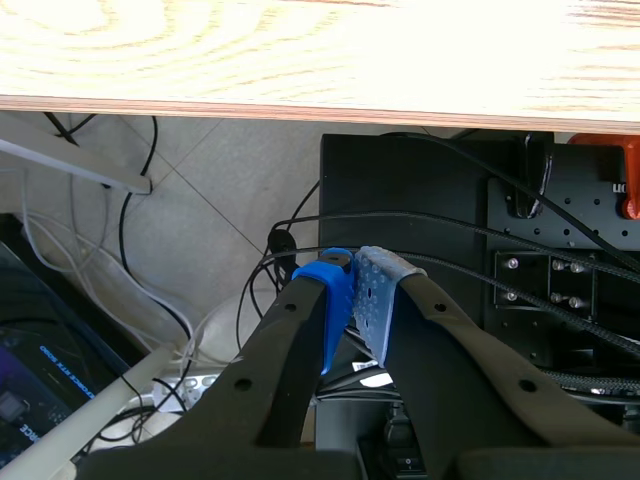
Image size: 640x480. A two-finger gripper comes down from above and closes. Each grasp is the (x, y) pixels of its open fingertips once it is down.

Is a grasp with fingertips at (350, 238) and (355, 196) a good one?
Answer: No

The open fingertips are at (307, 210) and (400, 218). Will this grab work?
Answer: Yes

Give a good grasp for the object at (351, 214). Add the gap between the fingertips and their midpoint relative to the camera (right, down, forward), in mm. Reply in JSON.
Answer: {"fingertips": [[318, 218], [389, 211]], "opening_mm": 65, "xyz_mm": [29, -29, 355]}

